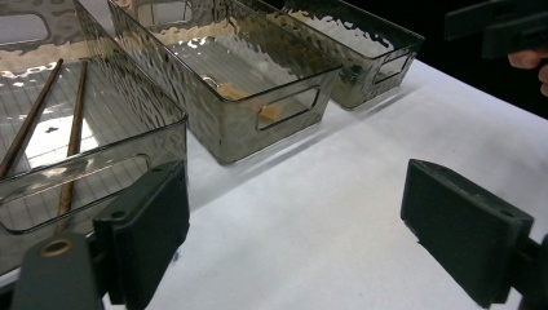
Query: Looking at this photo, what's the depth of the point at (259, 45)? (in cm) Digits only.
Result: 39.0
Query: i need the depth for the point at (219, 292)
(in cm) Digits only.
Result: 19.1
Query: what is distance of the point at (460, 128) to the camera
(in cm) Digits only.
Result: 39.2
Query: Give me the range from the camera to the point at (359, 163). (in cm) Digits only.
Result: 30.7
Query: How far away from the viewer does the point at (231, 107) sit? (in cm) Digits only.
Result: 22.5
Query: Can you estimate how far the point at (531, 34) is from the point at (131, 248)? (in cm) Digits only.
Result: 27.7
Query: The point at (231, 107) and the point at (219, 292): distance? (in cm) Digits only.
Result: 13.6
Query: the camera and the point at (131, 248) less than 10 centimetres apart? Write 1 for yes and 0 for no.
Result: 1
